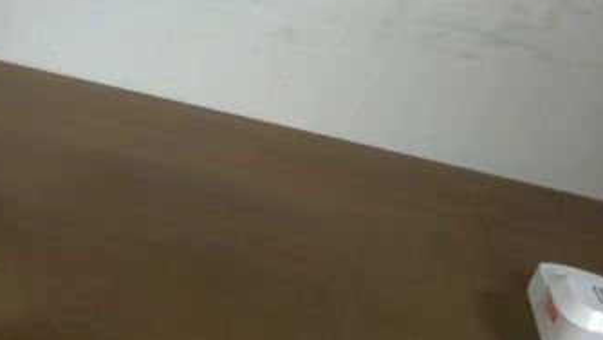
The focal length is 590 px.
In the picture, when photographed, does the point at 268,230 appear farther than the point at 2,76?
No

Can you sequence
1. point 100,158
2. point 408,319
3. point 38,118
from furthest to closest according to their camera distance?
point 38,118 > point 100,158 > point 408,319

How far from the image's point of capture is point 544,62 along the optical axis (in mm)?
581

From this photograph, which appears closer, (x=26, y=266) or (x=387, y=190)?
(x=26, y=266)

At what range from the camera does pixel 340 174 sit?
56.7 cm

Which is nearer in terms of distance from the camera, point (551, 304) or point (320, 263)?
point (551, 304)

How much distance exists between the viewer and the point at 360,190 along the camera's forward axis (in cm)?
54.6

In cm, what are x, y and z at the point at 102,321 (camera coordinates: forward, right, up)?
(33.2, -11.8, -8.9)

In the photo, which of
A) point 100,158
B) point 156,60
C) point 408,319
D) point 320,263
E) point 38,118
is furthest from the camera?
point 156,60

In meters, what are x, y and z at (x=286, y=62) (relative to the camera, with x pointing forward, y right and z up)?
(0.609, -0.018, 0.110)

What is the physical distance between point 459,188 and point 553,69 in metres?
0.137

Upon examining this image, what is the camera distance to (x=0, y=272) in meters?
0.346

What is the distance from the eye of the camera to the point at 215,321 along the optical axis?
356 mm

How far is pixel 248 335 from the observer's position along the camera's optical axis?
352mm

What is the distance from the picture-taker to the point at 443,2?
1.859ft

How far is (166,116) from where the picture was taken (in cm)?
60.0

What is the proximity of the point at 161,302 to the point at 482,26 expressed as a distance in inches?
15.48

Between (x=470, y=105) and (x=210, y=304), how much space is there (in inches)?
13.98

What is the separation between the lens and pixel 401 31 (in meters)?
0.582

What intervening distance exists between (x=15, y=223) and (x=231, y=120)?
0.921ft

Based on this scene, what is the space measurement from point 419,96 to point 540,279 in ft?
0.767

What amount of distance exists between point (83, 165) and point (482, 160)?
15.49 inches

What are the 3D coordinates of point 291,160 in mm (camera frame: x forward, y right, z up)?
(574, -12, 10)
